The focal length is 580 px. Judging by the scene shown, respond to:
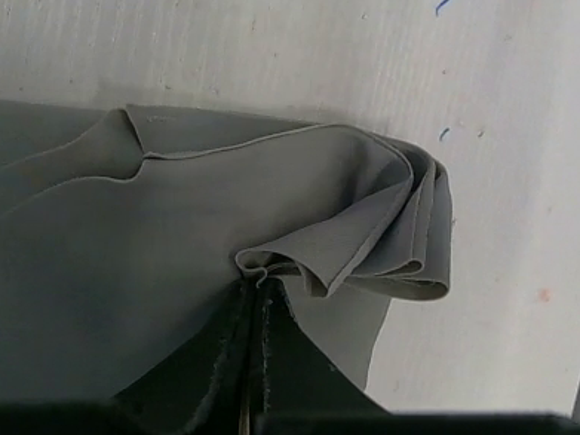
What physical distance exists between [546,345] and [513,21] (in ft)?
0.442

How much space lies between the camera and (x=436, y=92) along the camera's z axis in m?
0.176

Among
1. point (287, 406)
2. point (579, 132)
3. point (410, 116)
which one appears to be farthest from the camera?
point (579, 132)

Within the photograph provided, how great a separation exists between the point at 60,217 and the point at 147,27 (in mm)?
44

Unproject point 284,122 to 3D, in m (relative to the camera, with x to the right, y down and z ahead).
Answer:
(-0.001, -0.024, 0.142)

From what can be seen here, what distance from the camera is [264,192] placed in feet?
0.456

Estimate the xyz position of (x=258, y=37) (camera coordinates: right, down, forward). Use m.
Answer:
(-0.007, -0.043, 0.137)

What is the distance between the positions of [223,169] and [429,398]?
0.123 metres

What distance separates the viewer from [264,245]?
0.138 meters

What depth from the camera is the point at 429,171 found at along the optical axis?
0.536 feet

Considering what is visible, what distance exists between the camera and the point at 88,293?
0.123 m

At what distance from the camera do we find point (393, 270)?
152 mm

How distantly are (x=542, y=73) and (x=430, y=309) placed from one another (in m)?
0.093

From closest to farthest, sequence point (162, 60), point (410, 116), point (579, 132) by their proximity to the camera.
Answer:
point (162, 60) → point (410, 116) → point (579, 132)

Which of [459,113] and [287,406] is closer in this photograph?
[287,406]

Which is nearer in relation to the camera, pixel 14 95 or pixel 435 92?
pixel 14 95

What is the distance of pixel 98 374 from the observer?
0.129 m

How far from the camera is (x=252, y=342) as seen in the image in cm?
10.1

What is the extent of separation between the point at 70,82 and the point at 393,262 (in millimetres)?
86

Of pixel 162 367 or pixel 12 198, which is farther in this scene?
pixel 12 198

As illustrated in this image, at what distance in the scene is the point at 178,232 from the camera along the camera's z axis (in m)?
0.130

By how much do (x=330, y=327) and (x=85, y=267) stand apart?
75 mm

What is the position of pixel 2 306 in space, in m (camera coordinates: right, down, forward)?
(-0.057, 0.017, 0.114)
